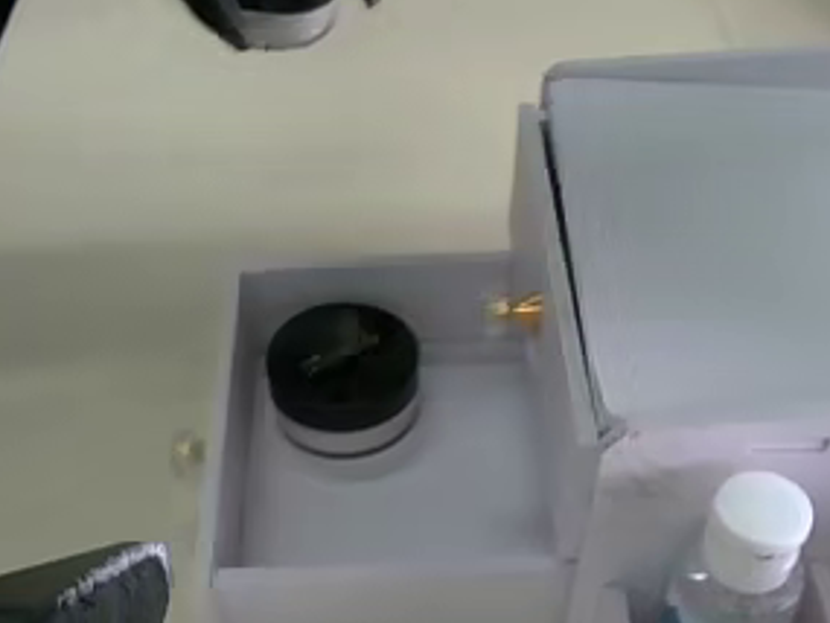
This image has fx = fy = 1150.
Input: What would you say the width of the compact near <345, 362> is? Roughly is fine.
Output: 0.05 meters
